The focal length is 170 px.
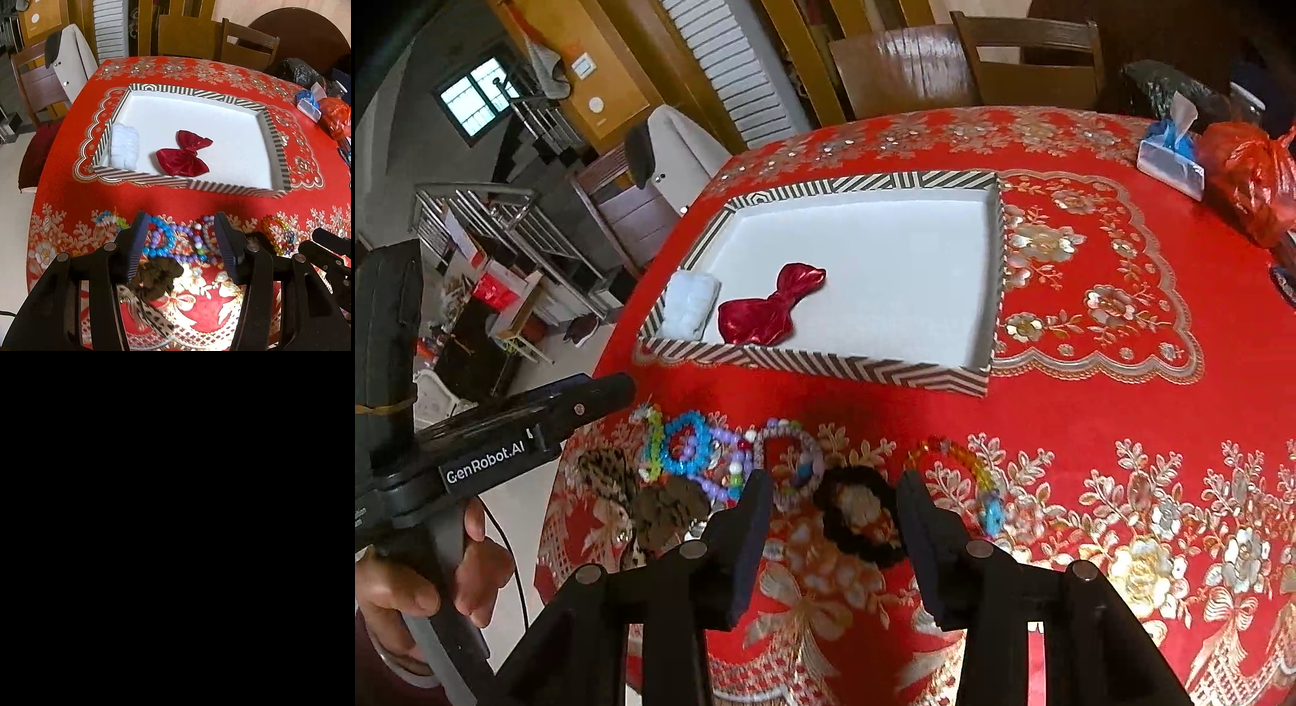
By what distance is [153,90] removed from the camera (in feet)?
1.128

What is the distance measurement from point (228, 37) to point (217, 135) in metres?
0.784

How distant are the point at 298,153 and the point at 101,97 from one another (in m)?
0.517

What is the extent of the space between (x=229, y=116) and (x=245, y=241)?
1.076 ft

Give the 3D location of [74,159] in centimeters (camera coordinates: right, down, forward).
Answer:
(-18.7, -3.0, 26.8)

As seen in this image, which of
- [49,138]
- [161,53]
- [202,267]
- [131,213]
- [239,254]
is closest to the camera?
[239,254]

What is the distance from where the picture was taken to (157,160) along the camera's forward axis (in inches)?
10.91

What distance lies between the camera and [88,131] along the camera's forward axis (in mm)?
302

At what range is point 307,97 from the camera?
1.317 feet

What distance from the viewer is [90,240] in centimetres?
20.7

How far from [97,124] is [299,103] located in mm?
629

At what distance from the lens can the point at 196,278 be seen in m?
0.197

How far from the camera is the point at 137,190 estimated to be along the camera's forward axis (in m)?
0.252

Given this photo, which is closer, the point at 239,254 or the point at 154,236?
the point at 239,254

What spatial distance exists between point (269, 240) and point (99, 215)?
10.48 inches

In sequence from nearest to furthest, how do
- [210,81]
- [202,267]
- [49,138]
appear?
[202,267] → [210,81] → [49,138]

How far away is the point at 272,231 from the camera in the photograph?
0.236m

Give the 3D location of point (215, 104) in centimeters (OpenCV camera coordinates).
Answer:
(9.2, -16.8, 35.8)

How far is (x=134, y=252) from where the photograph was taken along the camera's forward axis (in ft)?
0.265

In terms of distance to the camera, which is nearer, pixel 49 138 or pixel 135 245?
pixel 135 245

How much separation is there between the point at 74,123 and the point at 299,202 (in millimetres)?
510

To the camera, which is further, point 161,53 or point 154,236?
point 161,53

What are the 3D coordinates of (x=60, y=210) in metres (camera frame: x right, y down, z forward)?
(-0.189, 0.057, 0.221)
